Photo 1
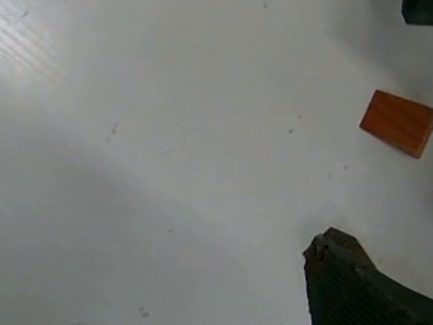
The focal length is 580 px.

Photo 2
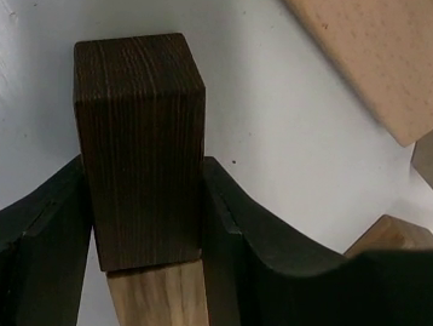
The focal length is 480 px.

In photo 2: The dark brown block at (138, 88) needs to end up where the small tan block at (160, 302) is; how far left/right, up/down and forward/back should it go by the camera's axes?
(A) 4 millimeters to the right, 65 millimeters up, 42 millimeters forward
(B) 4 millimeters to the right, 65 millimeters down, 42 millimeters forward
(B)

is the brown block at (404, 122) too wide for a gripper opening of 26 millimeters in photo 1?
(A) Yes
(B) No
(A)

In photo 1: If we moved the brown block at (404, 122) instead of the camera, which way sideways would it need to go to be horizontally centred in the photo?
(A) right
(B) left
(B)

